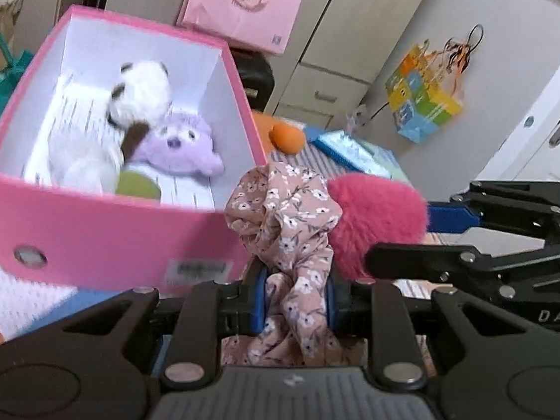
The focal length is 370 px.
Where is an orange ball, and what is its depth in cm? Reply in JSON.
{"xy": [288, 139], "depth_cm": 50.4}
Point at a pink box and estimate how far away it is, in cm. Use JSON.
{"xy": [56, 235], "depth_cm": 19.6}
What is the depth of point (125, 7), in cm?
95.0
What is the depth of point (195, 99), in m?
0.47
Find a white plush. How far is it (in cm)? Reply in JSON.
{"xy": [141, 96], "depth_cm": 36.6}
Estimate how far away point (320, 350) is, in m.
0.10
